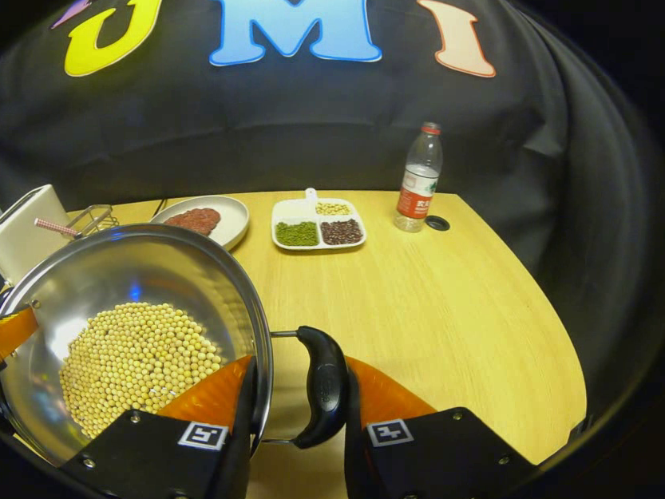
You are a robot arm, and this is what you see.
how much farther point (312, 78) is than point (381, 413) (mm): 337
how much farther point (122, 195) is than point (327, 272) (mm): 103
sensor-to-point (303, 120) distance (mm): 476
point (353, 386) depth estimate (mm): 100
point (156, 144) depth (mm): 434
